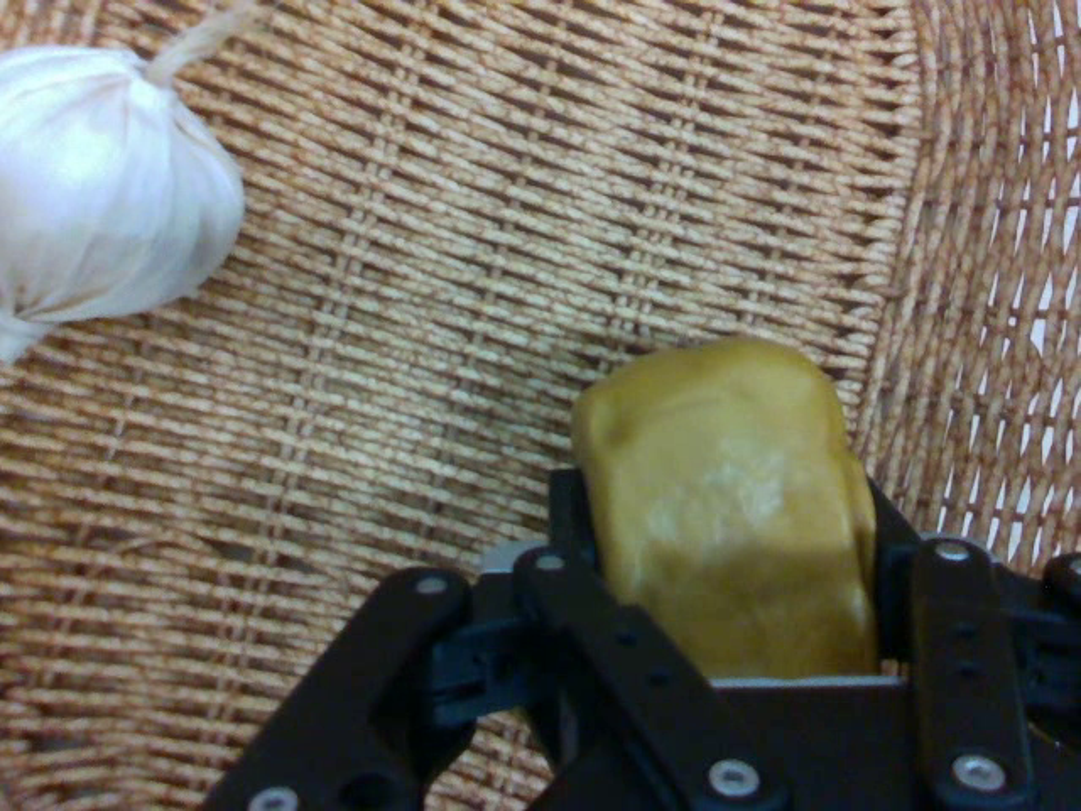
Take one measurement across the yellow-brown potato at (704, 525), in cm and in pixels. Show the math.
Real size ≈ 4.4 cm
Opposite edges: (601, 550), (866, 488)
Size in pixels = √((866 − 601)² + (550 − 488)²) = 272 px
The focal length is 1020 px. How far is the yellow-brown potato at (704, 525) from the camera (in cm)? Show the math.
Distance from the camera = focal length × real size / size in pixels = 1020 × 4.4 / 272 = 16.5 cm
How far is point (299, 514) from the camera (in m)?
0.207
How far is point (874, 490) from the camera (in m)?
0.175
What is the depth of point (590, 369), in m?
0.215
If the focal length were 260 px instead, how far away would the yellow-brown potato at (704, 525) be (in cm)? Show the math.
Distance from the camera = focal length × real size / size in pixels = 260 × 4.4 / 272 = 4.2 cm
